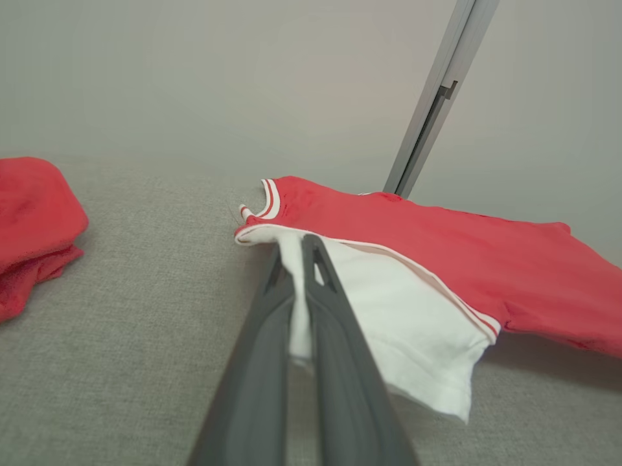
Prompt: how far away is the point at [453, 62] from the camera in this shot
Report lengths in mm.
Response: 569 millimeters

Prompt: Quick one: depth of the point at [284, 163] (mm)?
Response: 669 millimeters

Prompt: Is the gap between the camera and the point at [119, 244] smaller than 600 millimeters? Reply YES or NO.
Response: YES

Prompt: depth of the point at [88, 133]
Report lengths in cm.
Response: 62.4 centimeters

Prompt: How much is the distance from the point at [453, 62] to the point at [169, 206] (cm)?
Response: 55.8 centimeters

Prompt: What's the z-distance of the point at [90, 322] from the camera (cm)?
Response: 18.6 centimeters

